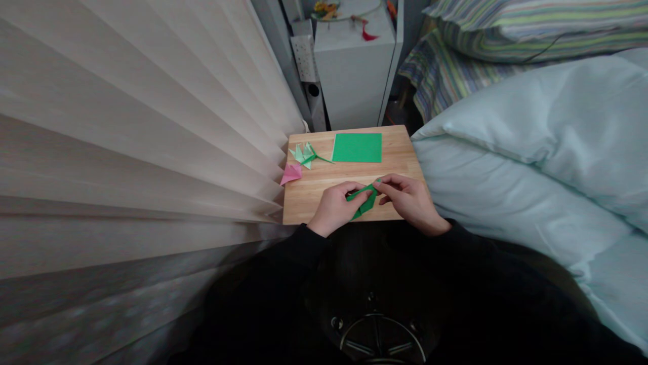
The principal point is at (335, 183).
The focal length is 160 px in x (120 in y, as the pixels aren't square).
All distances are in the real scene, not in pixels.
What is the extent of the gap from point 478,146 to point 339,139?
0.369 m

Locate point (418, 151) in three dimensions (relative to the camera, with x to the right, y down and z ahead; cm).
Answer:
(26.0, -13.6, 50.6)

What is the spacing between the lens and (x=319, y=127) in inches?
35.50

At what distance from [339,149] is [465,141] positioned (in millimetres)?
336

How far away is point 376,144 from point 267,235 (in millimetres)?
488

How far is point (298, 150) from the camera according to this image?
49.0 cm

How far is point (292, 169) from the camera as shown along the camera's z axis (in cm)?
46.9

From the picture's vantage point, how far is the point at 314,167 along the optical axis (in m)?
0.502

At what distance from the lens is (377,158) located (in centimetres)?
48.9

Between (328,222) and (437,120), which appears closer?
(328,222)

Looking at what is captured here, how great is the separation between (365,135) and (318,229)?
0.437 meters

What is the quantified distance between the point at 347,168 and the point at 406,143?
0.714ft

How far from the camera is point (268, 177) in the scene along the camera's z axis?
0.412 m

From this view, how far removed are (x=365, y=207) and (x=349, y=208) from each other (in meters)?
0.053

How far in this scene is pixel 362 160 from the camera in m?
0.492

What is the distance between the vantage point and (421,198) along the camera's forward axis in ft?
0.782

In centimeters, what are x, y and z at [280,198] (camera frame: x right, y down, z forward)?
(-17.5, 5.8, 50.0)

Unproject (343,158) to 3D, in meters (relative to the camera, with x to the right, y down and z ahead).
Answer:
(0.023, -0.105, 0.501)

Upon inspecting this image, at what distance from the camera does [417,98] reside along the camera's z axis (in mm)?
754

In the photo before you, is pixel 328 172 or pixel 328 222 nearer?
pixel 328 222
